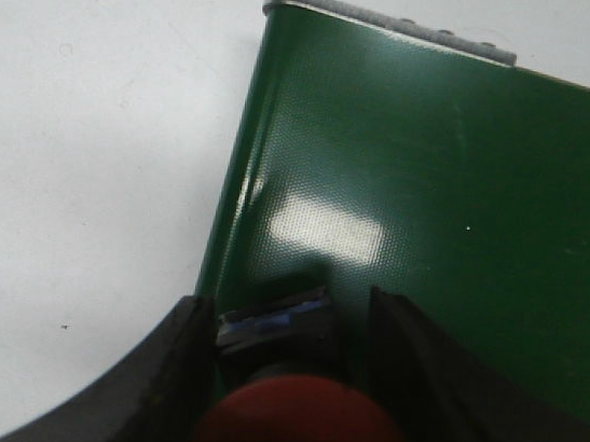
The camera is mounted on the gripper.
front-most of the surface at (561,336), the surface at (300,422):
The surface at (300,422).
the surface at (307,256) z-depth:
17 centimeters.
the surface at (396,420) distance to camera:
11 centimeters.
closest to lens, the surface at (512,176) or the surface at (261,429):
The surface at (261,429).
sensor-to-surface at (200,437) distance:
10 centimeters.
